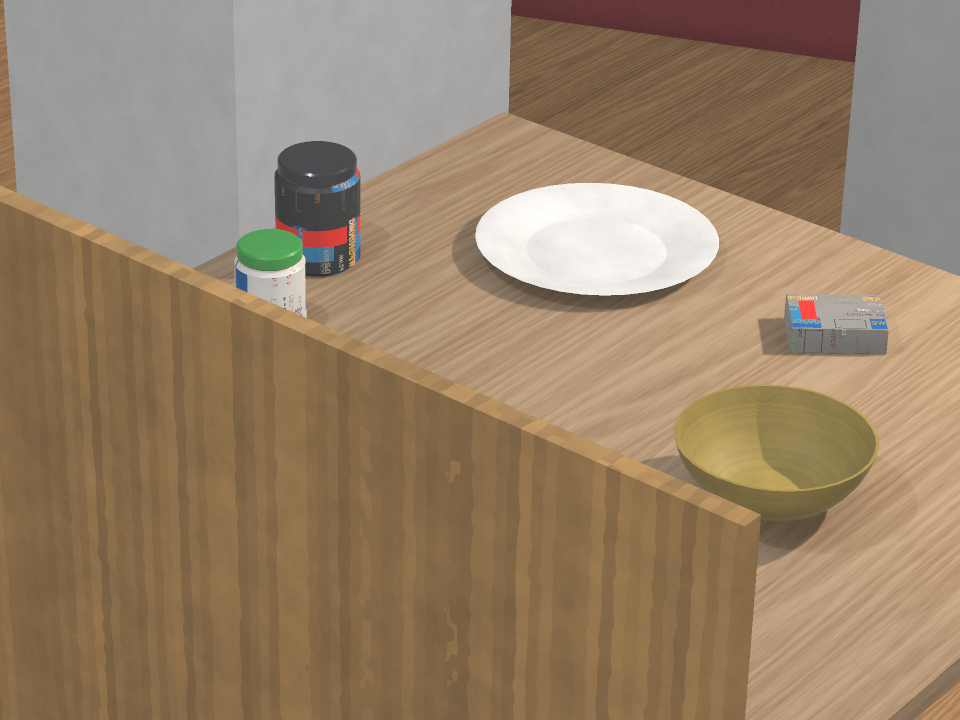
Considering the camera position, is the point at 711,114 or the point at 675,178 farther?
the point at 711,114

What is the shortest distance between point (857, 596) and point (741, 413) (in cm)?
25.2

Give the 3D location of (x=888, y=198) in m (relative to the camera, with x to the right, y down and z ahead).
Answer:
(0.594, -0.235, 4.187)

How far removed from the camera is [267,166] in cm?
383.3

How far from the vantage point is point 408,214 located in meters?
3.073

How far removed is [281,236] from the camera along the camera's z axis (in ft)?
9.228

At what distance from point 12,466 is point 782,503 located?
26.61 inches

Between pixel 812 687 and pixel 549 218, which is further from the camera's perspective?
pixel 549 218

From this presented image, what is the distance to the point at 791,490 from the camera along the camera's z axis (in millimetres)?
2491

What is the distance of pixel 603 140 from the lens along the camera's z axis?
5.015m

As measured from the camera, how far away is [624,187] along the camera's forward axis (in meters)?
3.096

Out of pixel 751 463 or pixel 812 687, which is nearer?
pixel 812 687

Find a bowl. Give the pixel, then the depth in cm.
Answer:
(776, 448), 264.4 cm

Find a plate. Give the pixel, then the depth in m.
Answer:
[597,239], 3.021 m

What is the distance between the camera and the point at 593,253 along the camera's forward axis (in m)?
2.994

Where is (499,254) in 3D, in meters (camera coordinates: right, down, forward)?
(0.020, -0.109, 2.966)

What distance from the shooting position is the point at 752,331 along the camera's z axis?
112.75 inches

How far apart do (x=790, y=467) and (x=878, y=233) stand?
1644 millimetres

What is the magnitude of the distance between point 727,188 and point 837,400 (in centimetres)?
226.1
